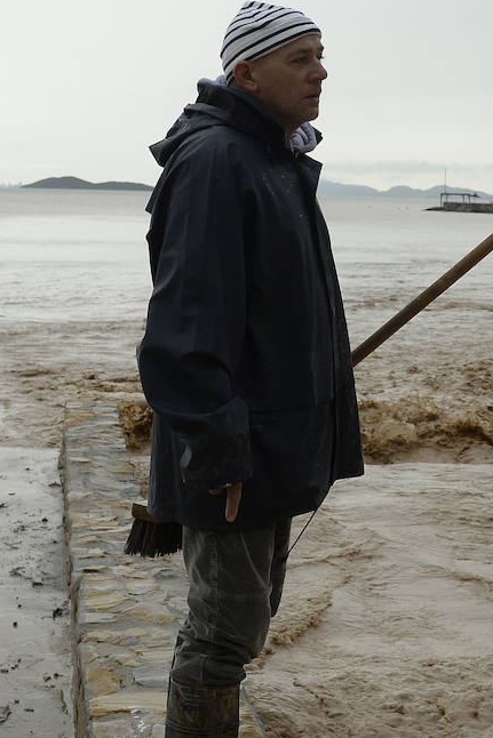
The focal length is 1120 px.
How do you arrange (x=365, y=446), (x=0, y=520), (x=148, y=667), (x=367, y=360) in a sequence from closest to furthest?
(x=148, y=667) < (x=0, y=520) < (x=365, y=446) < (x=367, y=360)

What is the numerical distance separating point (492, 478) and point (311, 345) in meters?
6.01

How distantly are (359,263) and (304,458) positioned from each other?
30.2 m

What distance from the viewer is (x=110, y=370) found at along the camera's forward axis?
515 inches

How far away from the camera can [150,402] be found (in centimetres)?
252

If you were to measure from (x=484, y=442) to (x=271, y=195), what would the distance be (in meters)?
7.25

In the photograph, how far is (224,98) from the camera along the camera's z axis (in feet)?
8.35

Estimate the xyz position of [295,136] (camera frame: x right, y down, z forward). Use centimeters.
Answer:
(12, -57, 270)

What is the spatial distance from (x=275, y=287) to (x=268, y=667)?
2876 millimetres

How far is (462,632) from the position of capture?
17.8ft

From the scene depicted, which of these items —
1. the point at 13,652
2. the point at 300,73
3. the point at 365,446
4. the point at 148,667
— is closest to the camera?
the point at 300,73

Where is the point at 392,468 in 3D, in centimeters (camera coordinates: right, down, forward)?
(112, 76, 859)

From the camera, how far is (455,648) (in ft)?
17.0

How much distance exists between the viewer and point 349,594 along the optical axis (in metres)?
5.93

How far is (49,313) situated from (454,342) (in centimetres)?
717

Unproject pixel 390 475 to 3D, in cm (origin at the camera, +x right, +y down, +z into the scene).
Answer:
(107, 79, 836)

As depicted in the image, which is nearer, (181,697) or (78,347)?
(181,697)

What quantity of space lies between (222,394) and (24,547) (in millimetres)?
4607

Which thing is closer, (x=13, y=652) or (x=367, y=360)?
(x=13, y=652)

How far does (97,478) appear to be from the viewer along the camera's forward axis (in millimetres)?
7076

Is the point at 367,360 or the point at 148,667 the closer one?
the point at 148,667

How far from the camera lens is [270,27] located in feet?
8.38

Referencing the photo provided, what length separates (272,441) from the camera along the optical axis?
2.52m
